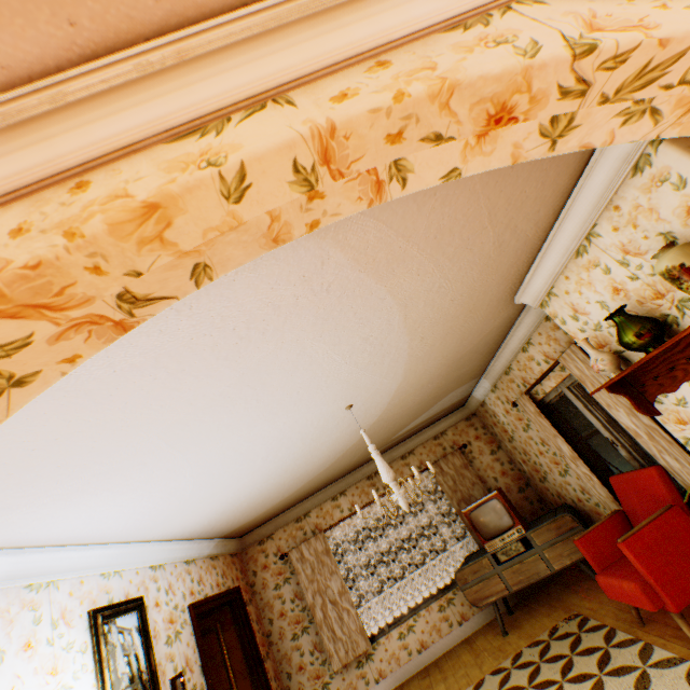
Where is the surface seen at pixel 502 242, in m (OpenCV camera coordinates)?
(1.22, -0.79, 2.66)

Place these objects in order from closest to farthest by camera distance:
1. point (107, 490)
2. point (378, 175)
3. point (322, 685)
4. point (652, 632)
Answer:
point (378, 175) → point (107, 490) → point (652, 632) → point (322, 685)

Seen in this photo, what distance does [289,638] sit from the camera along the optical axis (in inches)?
235

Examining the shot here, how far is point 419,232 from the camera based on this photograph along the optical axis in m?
2.06

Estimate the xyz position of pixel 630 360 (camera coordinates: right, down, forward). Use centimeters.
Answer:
(242, 13, 293)

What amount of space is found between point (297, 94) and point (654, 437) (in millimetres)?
4246

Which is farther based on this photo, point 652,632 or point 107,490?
point 652,632

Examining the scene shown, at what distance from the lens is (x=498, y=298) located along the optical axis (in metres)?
3.54

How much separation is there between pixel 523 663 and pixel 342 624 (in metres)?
3.03

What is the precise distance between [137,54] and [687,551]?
4.90 meters

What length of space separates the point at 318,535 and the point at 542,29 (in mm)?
7258

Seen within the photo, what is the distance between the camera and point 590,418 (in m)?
4.33

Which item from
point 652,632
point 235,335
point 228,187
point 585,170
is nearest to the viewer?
point 228,187

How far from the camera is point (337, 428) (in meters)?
4.33

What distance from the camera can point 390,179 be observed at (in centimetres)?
103

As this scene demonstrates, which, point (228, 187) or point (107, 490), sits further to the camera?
point (107, 490)

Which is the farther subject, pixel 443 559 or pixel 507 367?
pixel 443 559

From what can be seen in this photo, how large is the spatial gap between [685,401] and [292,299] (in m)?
3.08

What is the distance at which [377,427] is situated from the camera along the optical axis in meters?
5.29

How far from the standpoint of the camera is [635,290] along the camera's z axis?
260 centimetres

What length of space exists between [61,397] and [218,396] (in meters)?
0.87

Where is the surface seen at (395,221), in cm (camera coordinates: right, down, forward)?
(27, -67, 188)

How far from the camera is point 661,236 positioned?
7.44 ft
